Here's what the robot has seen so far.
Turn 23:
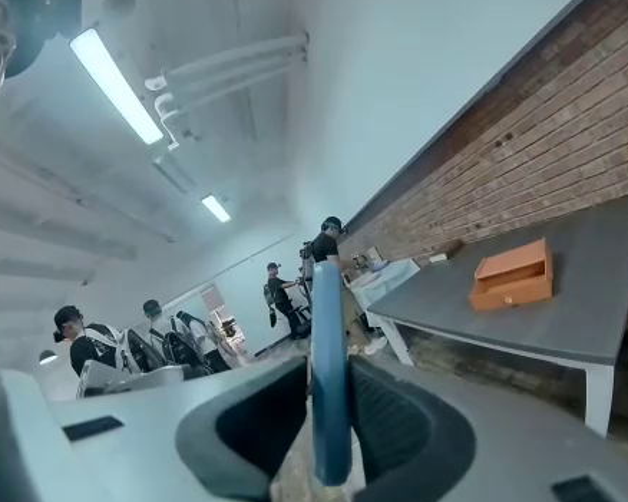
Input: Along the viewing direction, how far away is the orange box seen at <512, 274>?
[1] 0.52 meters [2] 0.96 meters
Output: 1
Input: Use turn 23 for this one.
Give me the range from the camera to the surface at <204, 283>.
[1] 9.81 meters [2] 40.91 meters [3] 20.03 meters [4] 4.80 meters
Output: 4
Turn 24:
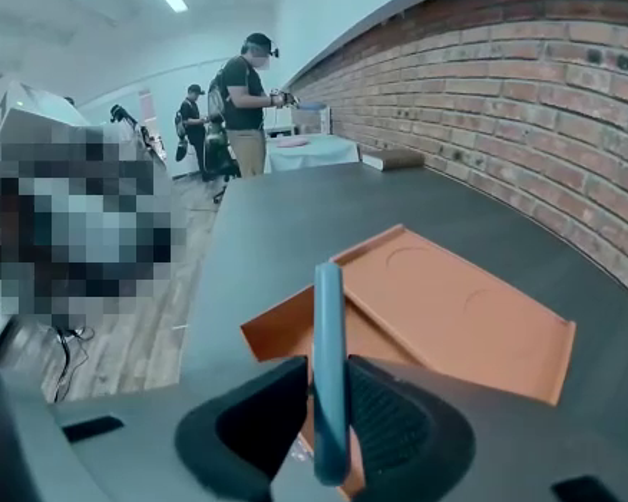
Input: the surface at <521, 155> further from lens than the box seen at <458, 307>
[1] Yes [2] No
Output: 1
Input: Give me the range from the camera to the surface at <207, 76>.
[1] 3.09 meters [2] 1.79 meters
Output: 1
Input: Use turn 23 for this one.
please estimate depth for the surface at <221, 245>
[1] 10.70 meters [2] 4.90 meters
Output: 2
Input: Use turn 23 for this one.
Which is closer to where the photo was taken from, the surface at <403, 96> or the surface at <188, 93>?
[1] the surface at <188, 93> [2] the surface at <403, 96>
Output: 2
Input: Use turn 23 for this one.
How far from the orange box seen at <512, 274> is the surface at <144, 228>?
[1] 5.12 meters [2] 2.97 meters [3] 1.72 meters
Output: 1
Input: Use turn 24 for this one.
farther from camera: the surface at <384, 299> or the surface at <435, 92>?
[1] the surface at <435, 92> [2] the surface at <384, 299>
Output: 1
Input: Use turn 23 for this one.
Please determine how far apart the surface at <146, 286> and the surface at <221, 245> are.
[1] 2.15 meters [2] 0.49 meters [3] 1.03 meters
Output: 1
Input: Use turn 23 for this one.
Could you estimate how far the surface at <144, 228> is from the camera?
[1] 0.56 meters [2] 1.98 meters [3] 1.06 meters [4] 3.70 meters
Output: 4
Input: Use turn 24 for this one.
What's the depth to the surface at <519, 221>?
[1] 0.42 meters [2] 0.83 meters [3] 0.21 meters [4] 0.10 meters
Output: 1
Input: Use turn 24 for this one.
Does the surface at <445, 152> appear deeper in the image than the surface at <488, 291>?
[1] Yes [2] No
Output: 1
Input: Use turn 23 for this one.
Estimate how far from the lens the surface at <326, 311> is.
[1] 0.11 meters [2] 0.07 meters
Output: 1
